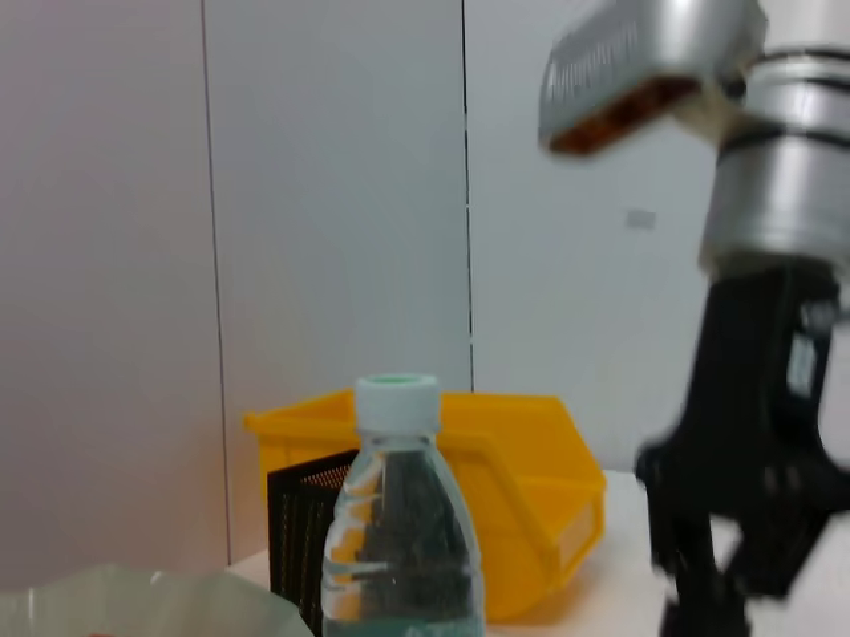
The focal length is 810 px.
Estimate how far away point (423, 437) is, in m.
0.297
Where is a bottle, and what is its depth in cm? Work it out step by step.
Pixel: (399, 531)
Edge pixels: (336, 505), (466, 505)
Span in the image = 466 − 336 = 130 px
Actual span ≈ 4.8 cm
Distance = focal length × actual span / span in the image = 810 × 4.8 / 130 = 29.9 cm
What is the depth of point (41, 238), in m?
0.491
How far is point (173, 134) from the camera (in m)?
0.580
